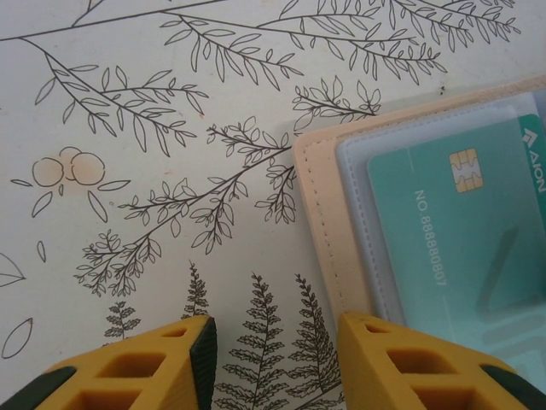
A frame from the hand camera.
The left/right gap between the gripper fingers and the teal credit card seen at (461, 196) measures 5.2 centimetres right.
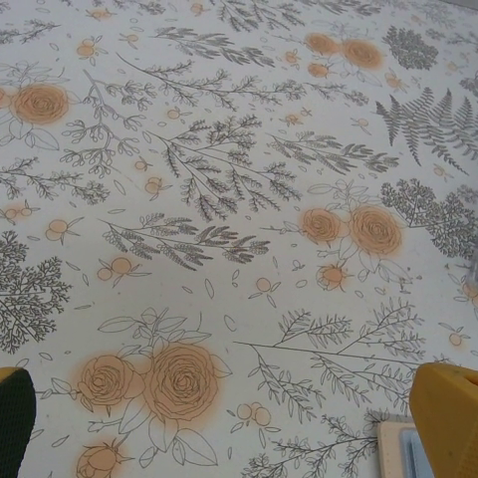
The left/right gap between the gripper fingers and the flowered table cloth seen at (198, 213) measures 1.4 centimetres left.
